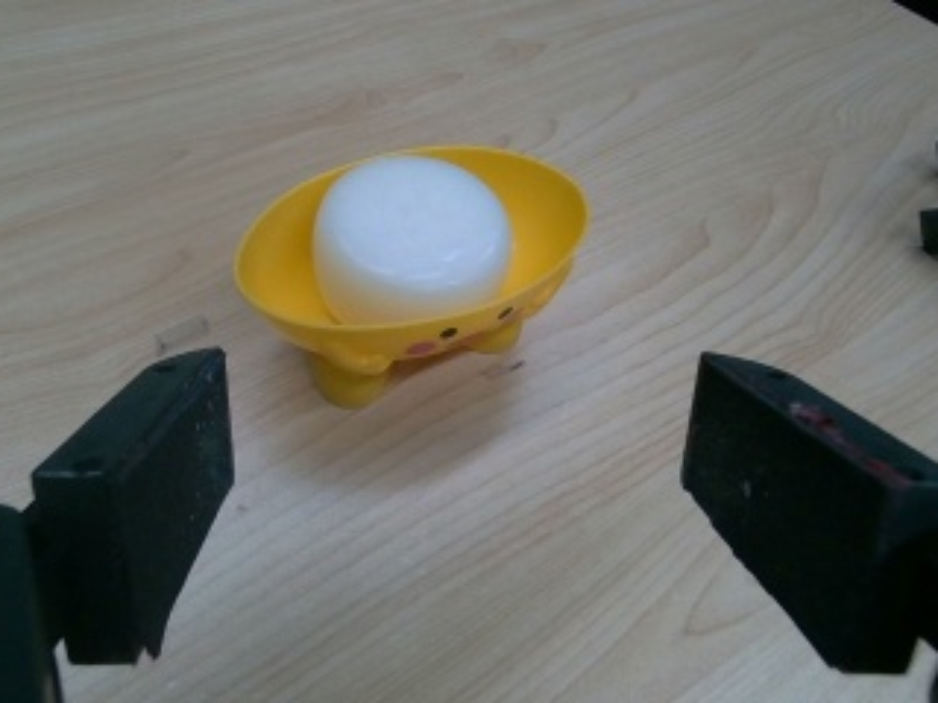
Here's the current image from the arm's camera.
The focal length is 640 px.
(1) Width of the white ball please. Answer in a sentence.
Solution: My estimate is 6.1 centimeters.
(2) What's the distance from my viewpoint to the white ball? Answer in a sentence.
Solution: It's roughly 19.6 centimeters from the lens.
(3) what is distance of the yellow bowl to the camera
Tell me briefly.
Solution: Estimated at 19.7 centimeters.
